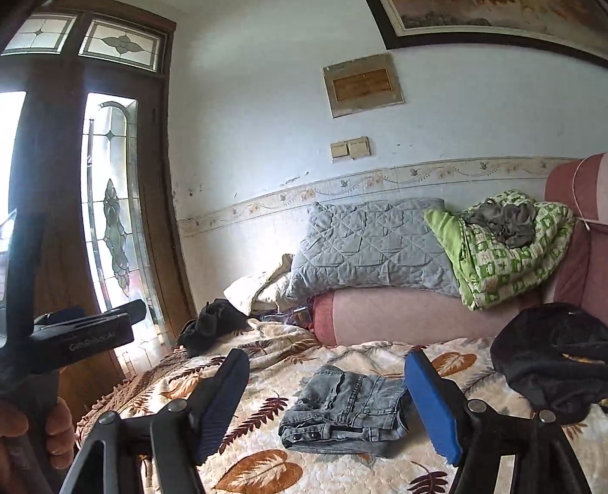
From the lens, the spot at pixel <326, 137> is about 1102 mm away.
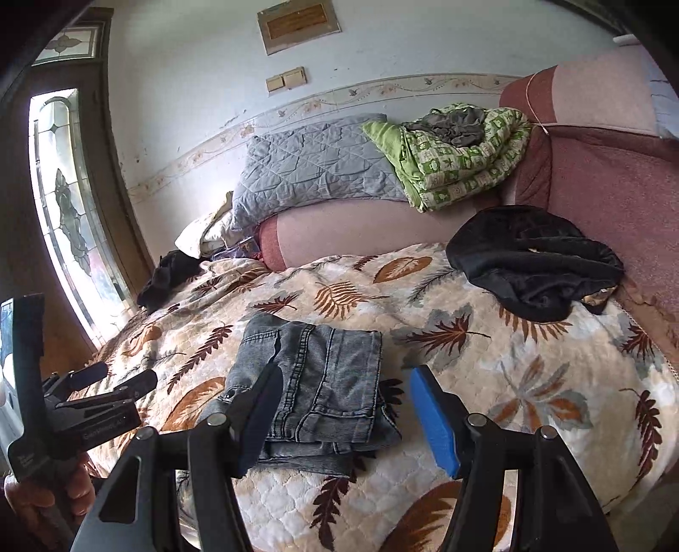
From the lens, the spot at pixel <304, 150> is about 751 mm away.
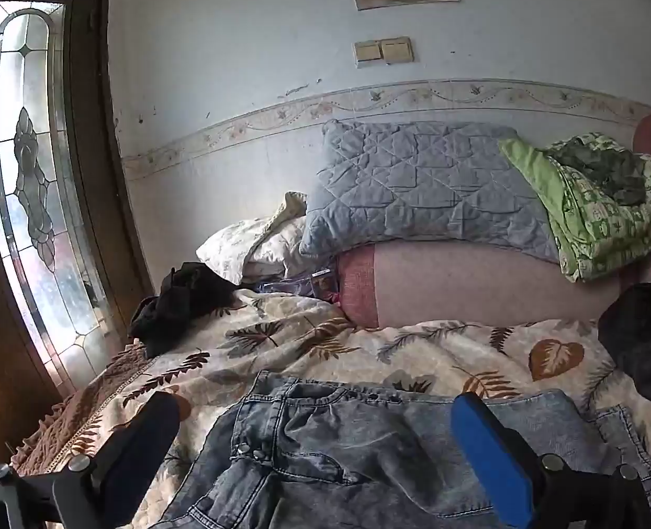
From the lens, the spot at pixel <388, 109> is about 883 mm away.
